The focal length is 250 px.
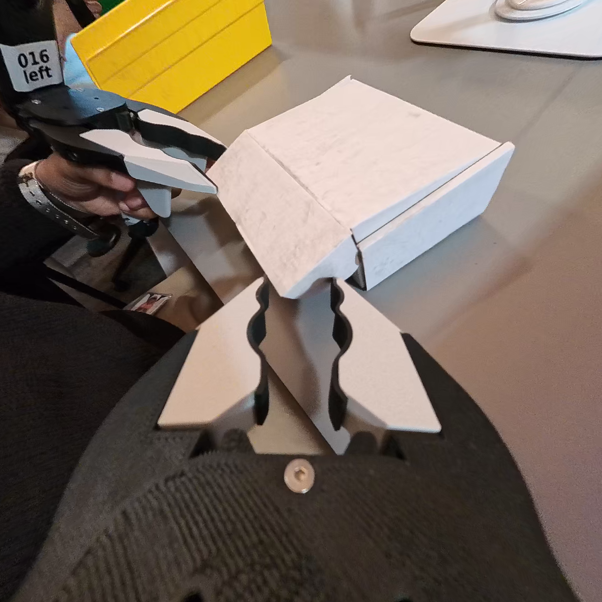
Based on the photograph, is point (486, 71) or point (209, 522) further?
point (486, 71)

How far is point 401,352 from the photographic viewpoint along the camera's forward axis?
0.276 feet

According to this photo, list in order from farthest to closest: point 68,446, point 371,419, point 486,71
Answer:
point 486,71 → point 68,446 → point 371,419

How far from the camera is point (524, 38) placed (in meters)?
0.25

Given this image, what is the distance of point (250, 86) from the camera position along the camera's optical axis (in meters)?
0.39

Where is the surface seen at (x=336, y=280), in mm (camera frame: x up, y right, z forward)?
(10, 18, 126)

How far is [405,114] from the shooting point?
0.17 m

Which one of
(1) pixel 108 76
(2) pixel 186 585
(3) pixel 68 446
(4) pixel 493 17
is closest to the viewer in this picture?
(2) pixel 186 585

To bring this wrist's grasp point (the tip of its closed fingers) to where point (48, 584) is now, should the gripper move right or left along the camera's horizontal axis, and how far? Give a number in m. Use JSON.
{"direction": "left", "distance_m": 0.040}

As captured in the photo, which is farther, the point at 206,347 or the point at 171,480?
the point at 206,347

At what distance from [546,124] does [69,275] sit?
132.0cm

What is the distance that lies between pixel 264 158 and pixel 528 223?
0.19 metres

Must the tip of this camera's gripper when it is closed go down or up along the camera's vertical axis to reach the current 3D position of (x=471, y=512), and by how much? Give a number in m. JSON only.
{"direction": "down", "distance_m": 0.052}

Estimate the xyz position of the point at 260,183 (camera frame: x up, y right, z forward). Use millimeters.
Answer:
(81, -28, 175)

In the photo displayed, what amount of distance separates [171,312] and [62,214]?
5.93 inches

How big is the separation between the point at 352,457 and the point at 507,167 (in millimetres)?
251

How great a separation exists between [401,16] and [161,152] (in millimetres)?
406

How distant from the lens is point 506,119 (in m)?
0.22

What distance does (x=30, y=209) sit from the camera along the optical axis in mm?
261

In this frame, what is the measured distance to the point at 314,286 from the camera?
14.9 cm

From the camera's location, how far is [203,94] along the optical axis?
42.4cm

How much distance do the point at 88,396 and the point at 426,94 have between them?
0.42m

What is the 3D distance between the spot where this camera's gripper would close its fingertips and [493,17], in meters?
0.39

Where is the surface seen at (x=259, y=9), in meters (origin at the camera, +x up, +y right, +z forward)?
(0.452, -0.064, 0.392)

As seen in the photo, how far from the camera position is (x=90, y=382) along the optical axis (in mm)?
209

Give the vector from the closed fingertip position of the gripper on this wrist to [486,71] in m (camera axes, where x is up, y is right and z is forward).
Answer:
(0.216, 0.186, 0.101)

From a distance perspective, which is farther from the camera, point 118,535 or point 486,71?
point 486,71
